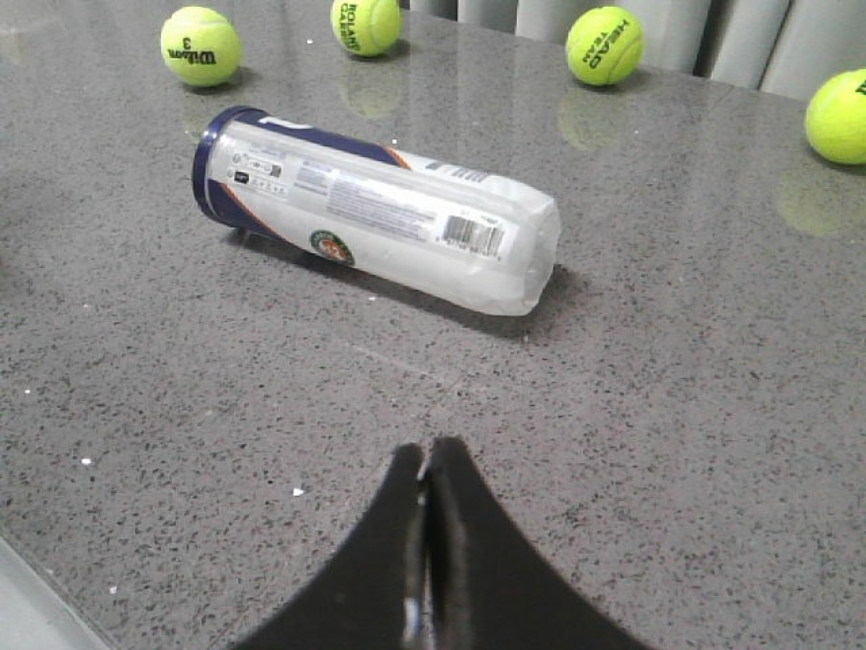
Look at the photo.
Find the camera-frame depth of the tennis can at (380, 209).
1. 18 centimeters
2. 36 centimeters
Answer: 2
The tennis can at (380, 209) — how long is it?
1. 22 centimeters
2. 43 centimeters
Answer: 1
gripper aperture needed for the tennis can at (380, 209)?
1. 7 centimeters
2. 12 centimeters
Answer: 1
